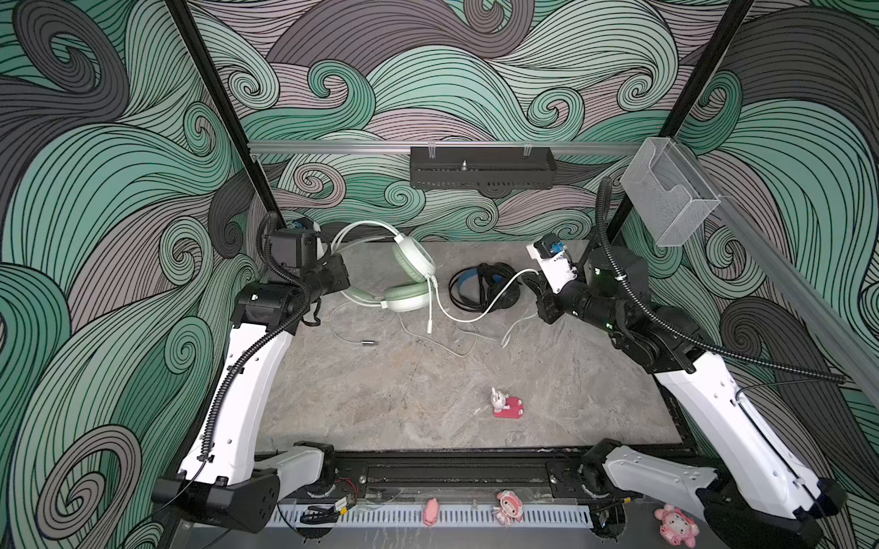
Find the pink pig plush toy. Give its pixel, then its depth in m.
(673, 518), 0.675 m
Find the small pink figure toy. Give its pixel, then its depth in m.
(431, 510), 0.705 m
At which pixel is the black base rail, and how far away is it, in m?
(570, 467), 0.759 m
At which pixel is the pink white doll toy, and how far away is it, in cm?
(508, 509), 68.5 cm
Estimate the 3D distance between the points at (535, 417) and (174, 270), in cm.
91.7
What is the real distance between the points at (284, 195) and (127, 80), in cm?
52.6
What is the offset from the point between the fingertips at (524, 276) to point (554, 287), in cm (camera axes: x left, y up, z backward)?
-2.1, -1.7, 10.3
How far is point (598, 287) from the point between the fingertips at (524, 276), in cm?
19.2
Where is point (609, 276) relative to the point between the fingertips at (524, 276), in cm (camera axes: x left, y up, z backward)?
-5.5, 0.4, 20.5
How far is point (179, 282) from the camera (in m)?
0.750
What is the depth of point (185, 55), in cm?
77.3
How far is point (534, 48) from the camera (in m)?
0.809
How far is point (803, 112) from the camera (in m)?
0.616
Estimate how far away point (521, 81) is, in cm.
86.0
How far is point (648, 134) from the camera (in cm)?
97.7
